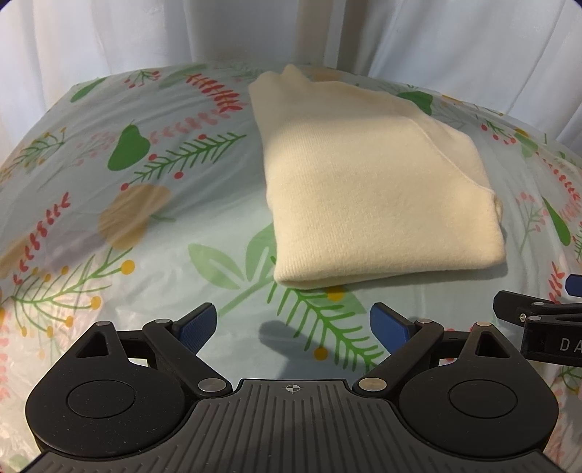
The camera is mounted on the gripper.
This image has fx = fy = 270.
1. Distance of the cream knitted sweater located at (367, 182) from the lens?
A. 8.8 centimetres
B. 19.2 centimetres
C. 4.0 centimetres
B. 19.2 centimetres
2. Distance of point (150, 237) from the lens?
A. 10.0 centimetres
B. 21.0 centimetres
B. 21.0 centimetres
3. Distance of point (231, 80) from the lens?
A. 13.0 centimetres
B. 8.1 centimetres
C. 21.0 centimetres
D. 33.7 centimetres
D. 33.7 centimetres
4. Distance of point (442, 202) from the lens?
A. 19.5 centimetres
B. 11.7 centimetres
A. 19.5 centimetres
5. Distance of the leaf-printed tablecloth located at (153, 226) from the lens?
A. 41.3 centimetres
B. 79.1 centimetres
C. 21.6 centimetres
C. 21.6 centimetres
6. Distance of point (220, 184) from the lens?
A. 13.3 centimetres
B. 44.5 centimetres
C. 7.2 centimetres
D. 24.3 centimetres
D. 24.3 centimetres
